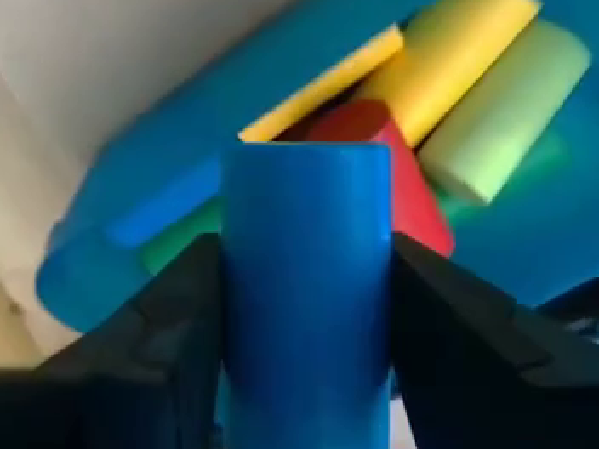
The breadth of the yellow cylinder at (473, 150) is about 0.03 m.
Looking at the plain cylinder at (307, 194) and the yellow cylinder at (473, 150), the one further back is the yellow cylinder.
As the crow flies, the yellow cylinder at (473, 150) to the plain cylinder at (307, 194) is 0.12 m.
